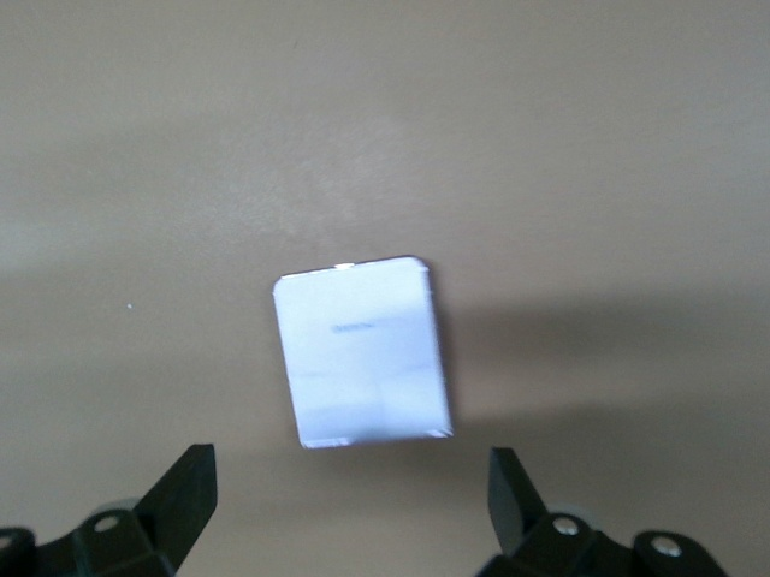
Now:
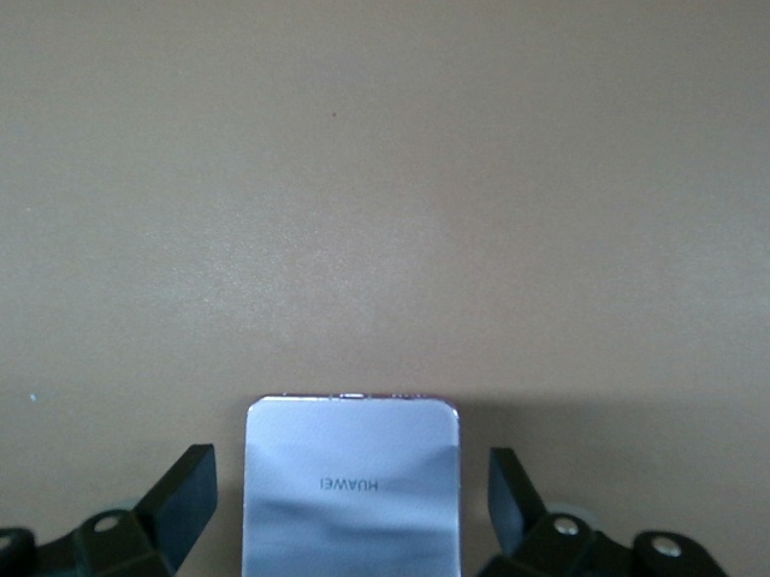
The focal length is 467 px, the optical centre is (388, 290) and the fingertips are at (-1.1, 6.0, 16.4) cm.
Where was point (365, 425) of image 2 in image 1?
[356, 284]
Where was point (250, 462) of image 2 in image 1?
[283, 324]
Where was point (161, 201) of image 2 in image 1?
[180, 145]
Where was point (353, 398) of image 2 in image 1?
[345, 267]
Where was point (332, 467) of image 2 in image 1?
[338, 317]
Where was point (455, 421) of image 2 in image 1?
[422, 271]
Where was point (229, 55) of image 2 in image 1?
[202, 12]
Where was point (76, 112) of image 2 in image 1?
[101, 87]
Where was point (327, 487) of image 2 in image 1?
[338, 332]
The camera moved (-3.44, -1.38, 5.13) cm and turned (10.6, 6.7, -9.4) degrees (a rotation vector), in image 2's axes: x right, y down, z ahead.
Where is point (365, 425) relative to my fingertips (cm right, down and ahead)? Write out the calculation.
Same point in image 1: (356, 284)
Lens distortion: small
With the camera's turn undone = (356, 284) rotated by (-10.6, -6.7, 9.4) degrees = (294, 362)
Disparity in x = 294 − 365 = -71 px
Pixels from centre = 294 − 388 = -94 px
Depth = (focal length × move right − pixels from centre × move ahead) ÷ disparity = (467 × (-3.44) − (-94) × 5.13) ÷ (-71) = (-1606.48 − (-482.22)) ÷ (-71) = -1124.26 ÷ (-71) = 15.8 cm
Right of the camera = (x − centre x) × depth ÷ focal length = (365 − 388) × 15.8 ÷ 467 = -0.8 cm
Down from the camera = (y − centre y) × depth ÷ focal length = (425 − 290) × 15.8 ÷ 467 = 4.6 cm
From the fingertips = (right, down, depth) − fingertips = (-0.8, 4.6, 15.8) − (-1.1, 6.0, 16.4) = (0.3, -1.4, -0.6) cm
Would the fingertips close on that exact spot? maybe
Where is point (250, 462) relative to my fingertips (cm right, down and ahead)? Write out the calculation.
Same point in image 1: (283, 324)
Lens distortion: small
With the camera's turn undone = (283, 324) rotated by (-10.6, -6.7, 9.4) degrees = (208, 392)
Disparity in y = 392 − 462 = -70 px
Pixels from centre = 392 − 290 = 102 px
Depth = (focal length × move down − pixels from centre × move ahead) ÷ disparity = (467 × (-1.38) − 102 × 5.13) ÷ (-70) = (-644.46 − 523.26) ÷ (-70) = -1167.72 ÷ (-70) = 16.7 cm
Right of the camera = (x − centre x) × depth ÷ focal length = (250 − 388) × 16.7 ÷ 467 = -4.9 cm
Down from the camera = (y − centre y) × depth ÷ focal length = (462 − 290) × 16.7 ÷ 467 = 6.2 cm
From the fingertips = (right, down, depth) − fingertips = (-4.9, 6.2, 16.7) − (-1.1, 6.0, 16.4) = (-3.8, 0.2, 0.3) cm
Would the fingertips close on that exact spot? maybe
